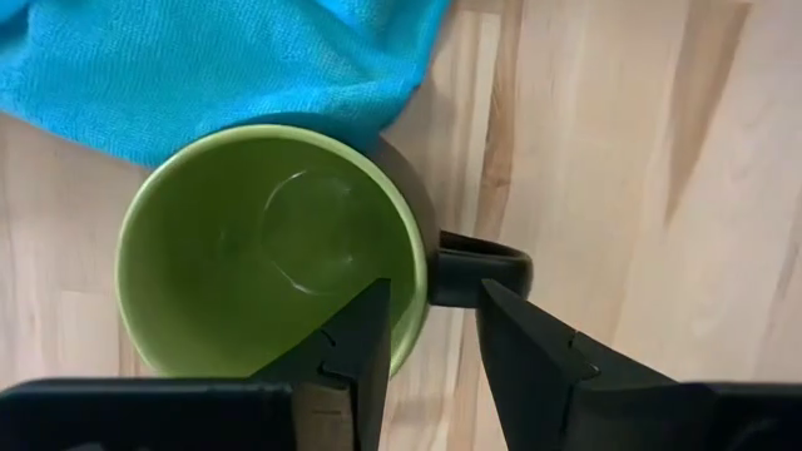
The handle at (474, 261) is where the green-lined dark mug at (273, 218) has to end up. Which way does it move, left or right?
Right.

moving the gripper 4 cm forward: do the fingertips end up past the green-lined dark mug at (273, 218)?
No.

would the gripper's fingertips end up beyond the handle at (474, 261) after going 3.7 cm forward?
Yes.

